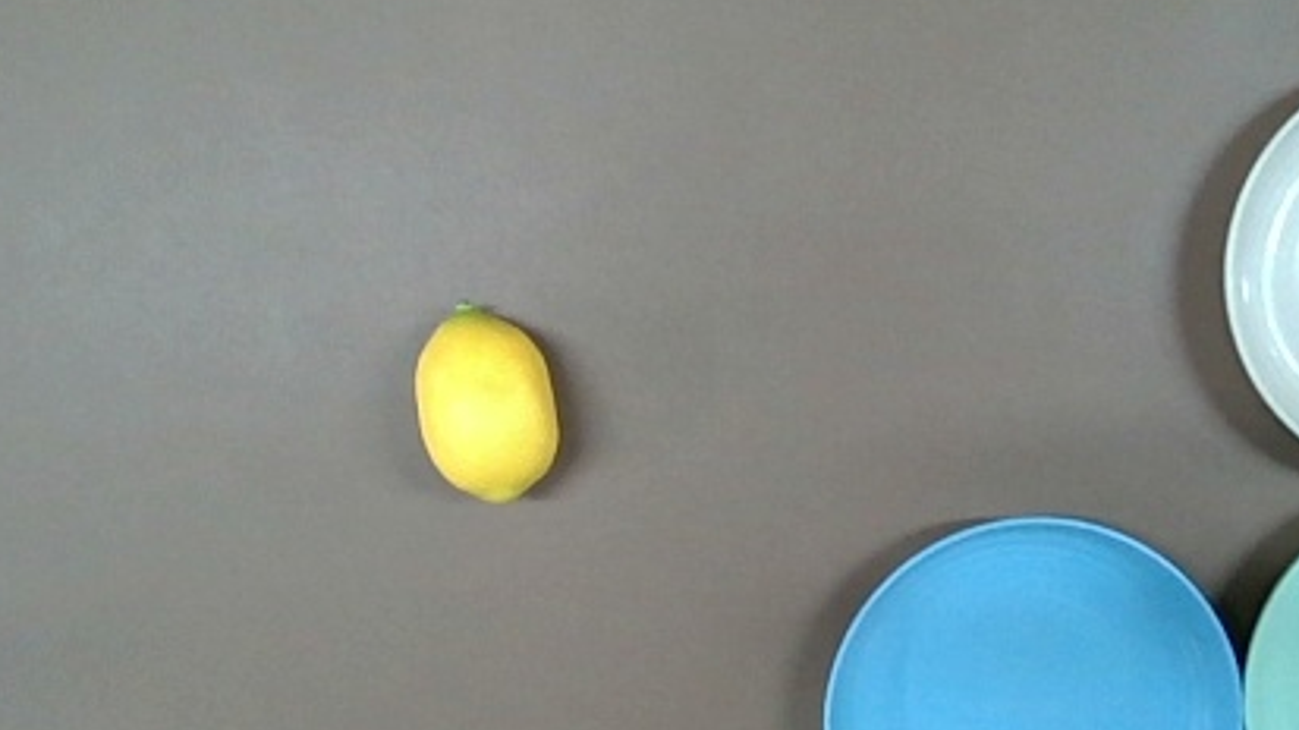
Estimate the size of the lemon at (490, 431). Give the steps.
Real span ≈ 8.9 cm
Opposite edges: (472, 305), (500, 501)
Span in the image = sqrt((500 - 472)^2 + (501 - 305)^2) = 198 px
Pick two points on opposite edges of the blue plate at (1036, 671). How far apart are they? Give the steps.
Real span ≈ 19.5 cm
Opposite edges: (825, 718), (1240, 718)
Span in the image = 1240 - 825 = 415 px
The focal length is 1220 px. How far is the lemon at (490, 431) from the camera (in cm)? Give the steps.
Depth = focal length * real span / span in the image = 1220 * 8.9 / 198 = 54.8 cm
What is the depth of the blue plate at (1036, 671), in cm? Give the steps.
Depth = focal length * real span / span in the image = 1220 * 19.5 / 415 = 57.3 cm
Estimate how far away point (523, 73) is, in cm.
58.0
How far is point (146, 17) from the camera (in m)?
0.582
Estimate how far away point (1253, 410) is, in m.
0.583
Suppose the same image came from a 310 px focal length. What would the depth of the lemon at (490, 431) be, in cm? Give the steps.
Depth = focal length * real span / span in the image = 310 * 8.9 / 198 = 13.9 cm
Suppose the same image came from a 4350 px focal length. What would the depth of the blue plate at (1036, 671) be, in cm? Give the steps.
Depth = focal length * real span / span in the image = 4350 * 19.5 / 415 = 204.4 cm
